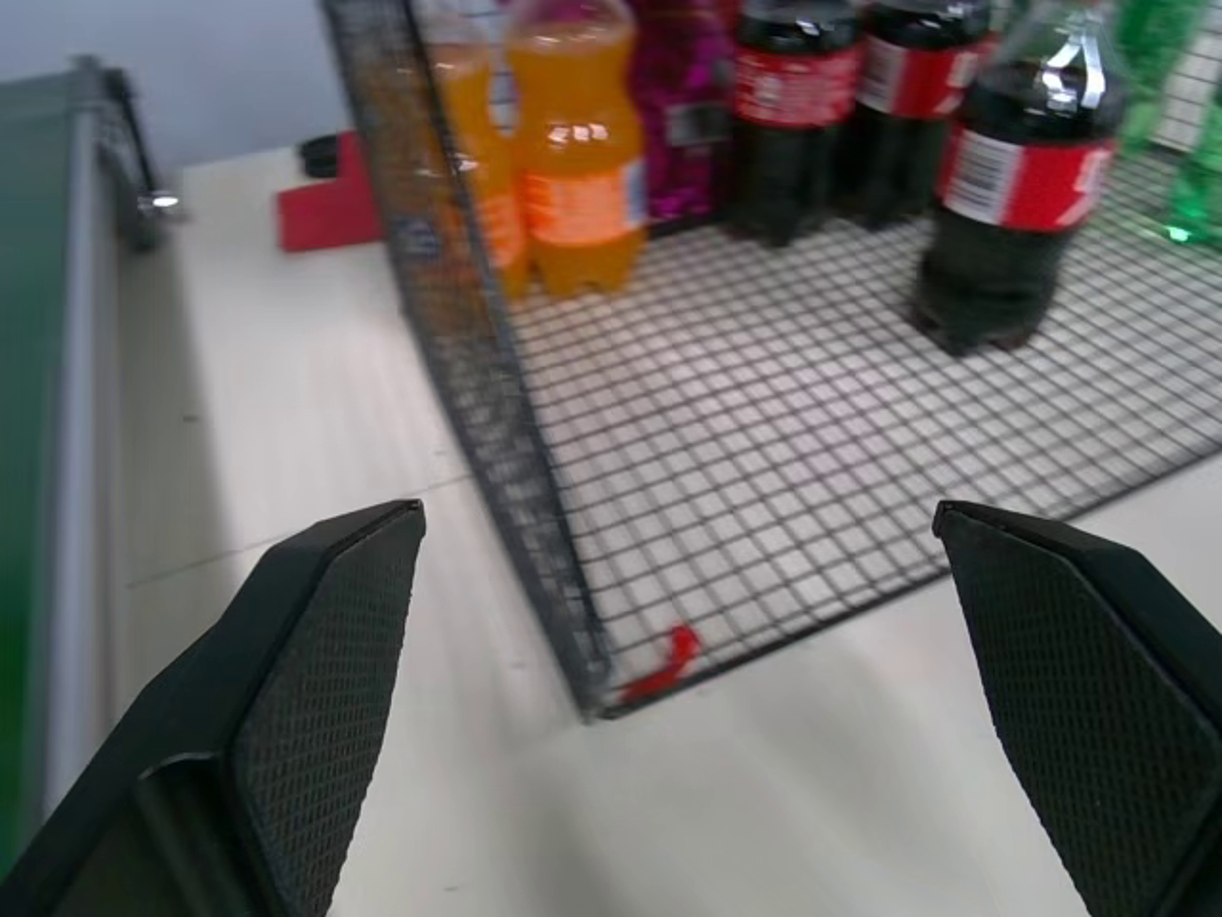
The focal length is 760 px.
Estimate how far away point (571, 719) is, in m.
0.227
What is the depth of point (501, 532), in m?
0.283
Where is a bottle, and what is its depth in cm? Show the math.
Position in the image: (1041, 113)
Opposite edges: (948, 153), (1097, 199)
Size in pixels = sqrt((1097 - 948)^2 + (199 - 153)^2) = 156 px
Physical size ≈ 5.9 cm
Depth = focal length * physical size / size in pixels = 760 * 5.9 / 156 = 28.7 cm
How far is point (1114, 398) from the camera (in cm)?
31.8
